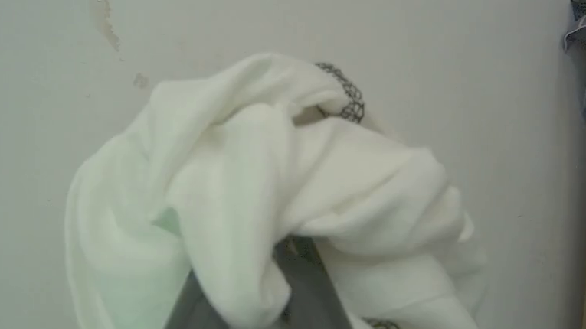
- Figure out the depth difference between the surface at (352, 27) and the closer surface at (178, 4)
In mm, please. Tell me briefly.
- Looks like 102 mm.
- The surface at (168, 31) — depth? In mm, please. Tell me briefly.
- 347 mm or so.
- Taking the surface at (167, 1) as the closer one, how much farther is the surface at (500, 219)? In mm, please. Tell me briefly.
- 308 mm behind.
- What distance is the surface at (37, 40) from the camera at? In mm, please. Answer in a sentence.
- It's about 294 mm away.
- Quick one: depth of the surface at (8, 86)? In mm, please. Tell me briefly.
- 287 mm.
